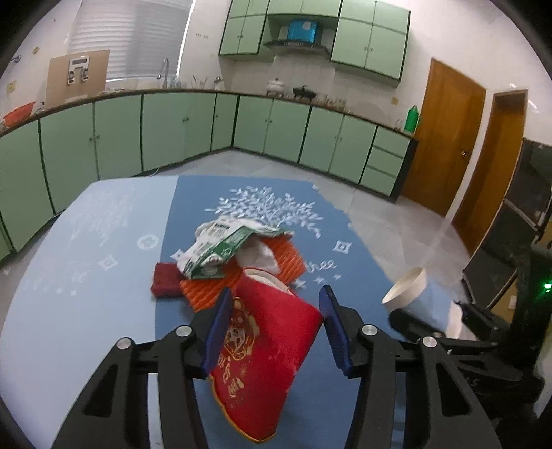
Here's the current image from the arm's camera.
depth order point 227,65 vs point 223,270 - farther:
point 227,65
extra camera distance point 232,86 compared to point 353,376:
8 ft
foreground pick, point 253,89 vs point 325,151:
point 325,151
real distance point 232,369 to point 232,86:
11 ft
point 253,89 / point 223,270 distance:
10 ft
